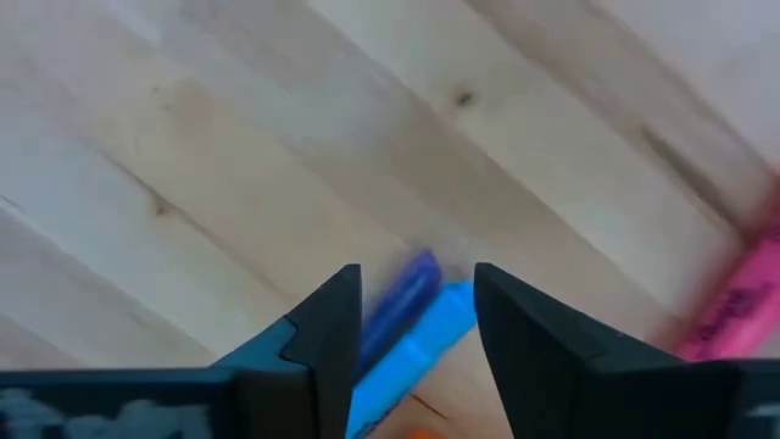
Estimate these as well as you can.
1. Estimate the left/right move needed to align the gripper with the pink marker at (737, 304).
My estimate is 12.3 centimetres right.
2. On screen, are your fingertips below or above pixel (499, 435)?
In the picture, the fingertips are above pixel (499, 435).
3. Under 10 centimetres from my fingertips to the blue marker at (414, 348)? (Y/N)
Y
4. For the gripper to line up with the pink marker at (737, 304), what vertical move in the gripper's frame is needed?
Approximately 2.8 centimetres down.
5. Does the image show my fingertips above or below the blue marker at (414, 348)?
In the image, the fingertips are above the blue marker at (414, 348).
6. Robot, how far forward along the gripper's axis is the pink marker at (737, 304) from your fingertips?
Roughly 3.3 centimetres.
